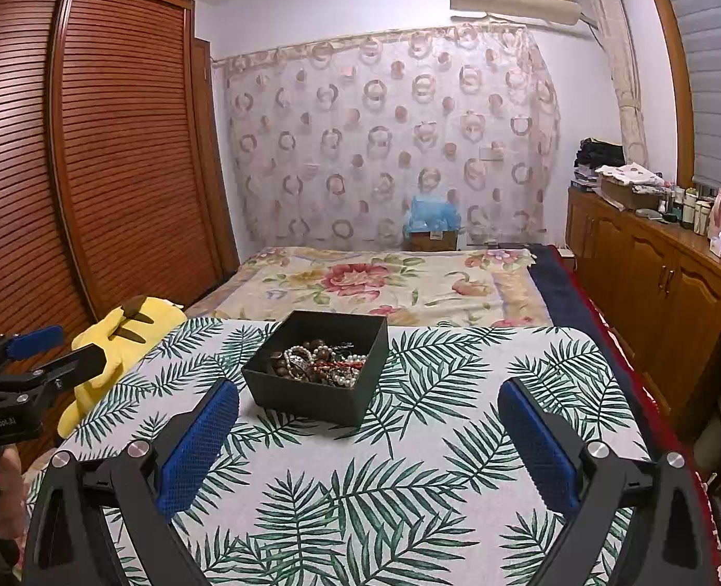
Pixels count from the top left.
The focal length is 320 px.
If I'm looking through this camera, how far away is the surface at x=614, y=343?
2.4 ft.

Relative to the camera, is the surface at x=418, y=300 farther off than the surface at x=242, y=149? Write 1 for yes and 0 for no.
0

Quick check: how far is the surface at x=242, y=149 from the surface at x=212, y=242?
3.6 ft.

